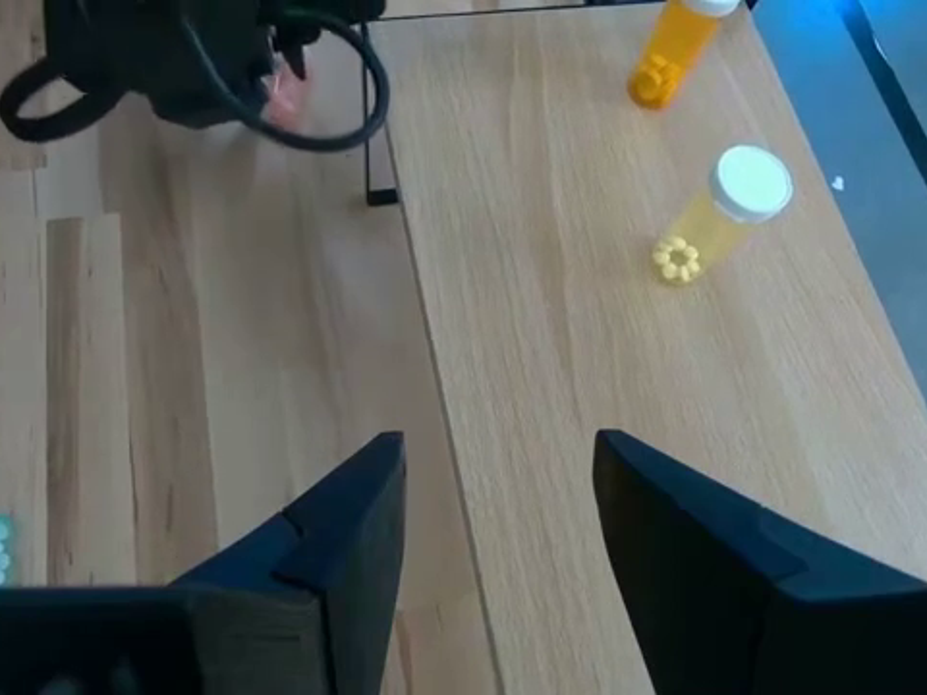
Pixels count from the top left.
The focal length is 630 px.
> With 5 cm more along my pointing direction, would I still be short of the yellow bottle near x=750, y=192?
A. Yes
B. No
A
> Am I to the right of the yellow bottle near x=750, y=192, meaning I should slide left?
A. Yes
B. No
B
